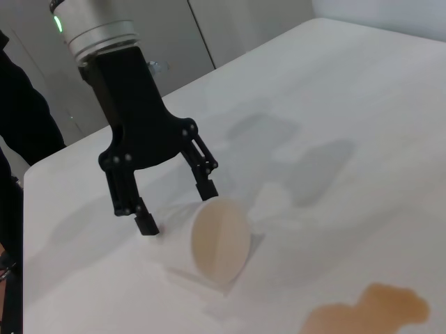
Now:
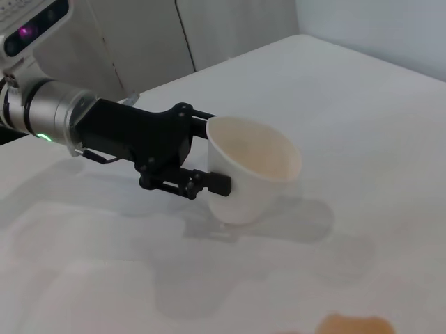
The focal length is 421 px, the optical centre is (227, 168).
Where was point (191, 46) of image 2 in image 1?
[208, 44]
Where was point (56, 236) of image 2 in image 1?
[102, 237]
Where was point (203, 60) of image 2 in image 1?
[221, 56]
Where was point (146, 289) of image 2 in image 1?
[191, 277]
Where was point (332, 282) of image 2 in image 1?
[370, 256]
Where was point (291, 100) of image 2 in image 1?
[313, 84]
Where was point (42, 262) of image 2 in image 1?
[92, 262]
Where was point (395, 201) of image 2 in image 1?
[427, 172]
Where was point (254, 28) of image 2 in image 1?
[268, 18]
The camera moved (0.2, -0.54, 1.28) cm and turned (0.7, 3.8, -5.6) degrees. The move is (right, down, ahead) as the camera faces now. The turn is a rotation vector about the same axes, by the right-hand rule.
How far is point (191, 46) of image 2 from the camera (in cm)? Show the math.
Match in image 1: (208, 44)
Lens distortion: small
With the camera's turn undone = (208, 44) rotated by (-0.7, -3.8, 5.6) degrees = (192, 46)
Parallax in x = 192 - 191 = 1 px, too small to triangulate
Estimated depth: about 172.1 cm
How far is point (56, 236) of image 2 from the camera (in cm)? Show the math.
Match in image 1: (102, 237)
Lens distortion: small
With the camera's turn undone = (102, 237) rotated by (-0.7, -3.8, 5.6) degrees = (64, 230)
Parallax in x = 64 - 56 = 8 px, too small to triangulate
Estimated depth: about 45.1 cm
